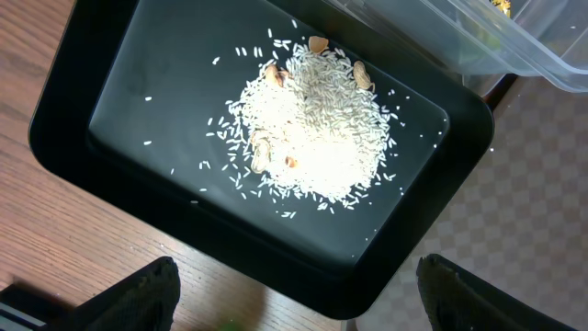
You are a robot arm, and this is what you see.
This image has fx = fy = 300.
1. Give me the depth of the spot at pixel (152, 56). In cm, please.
22.3 centimeters
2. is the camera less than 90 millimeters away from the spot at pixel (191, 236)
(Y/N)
N
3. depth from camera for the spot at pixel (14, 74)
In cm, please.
22.9 centimeters
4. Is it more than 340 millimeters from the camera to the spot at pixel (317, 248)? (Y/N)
N
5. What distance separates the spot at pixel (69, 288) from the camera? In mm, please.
270 millimeters
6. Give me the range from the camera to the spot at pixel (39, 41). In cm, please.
22.4 centimeters
